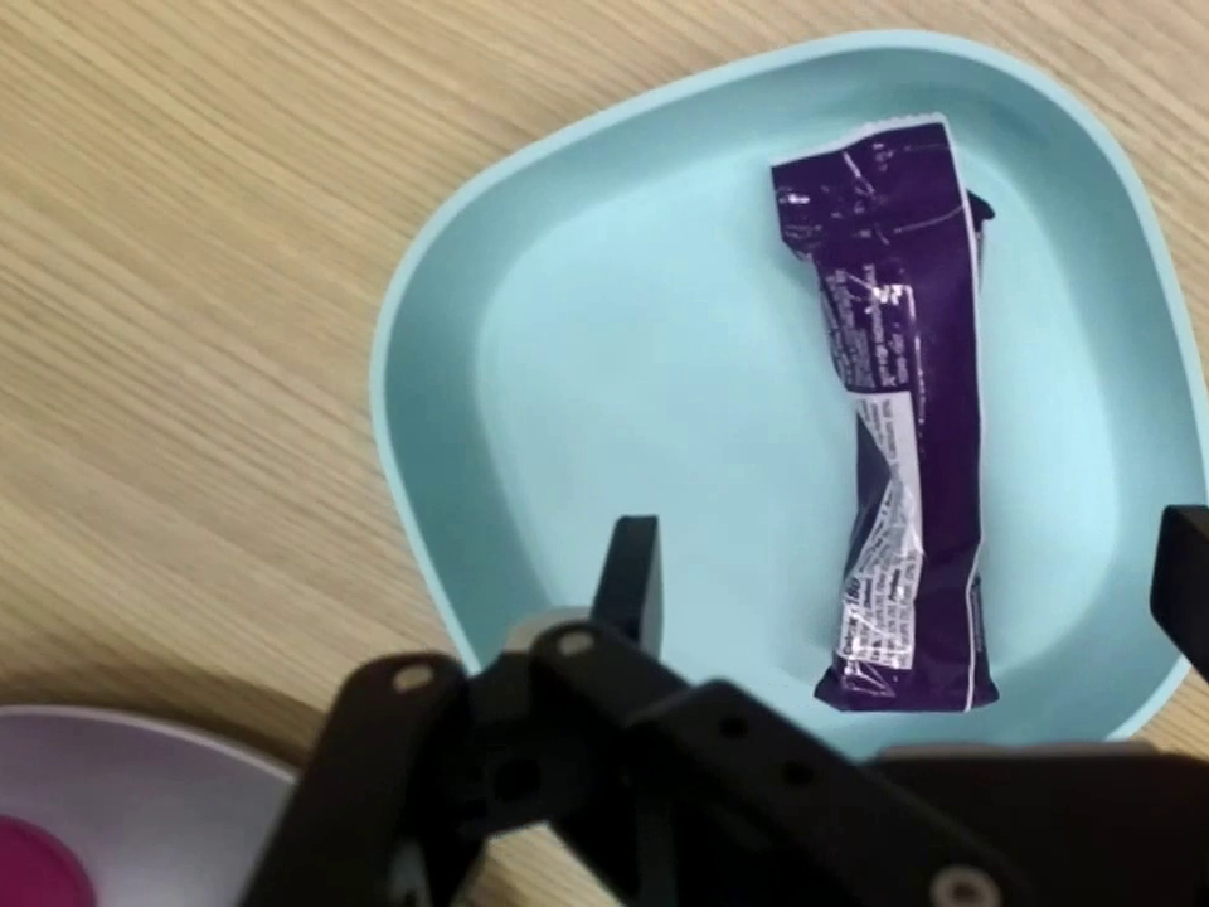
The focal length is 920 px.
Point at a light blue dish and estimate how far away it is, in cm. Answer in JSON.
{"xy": [607, 386], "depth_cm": 23.8}
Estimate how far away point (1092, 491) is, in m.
0.239
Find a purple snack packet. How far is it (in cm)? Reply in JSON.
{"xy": [882, 218], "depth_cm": 20.1}
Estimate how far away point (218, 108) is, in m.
0.225
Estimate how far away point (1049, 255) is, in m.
0.224
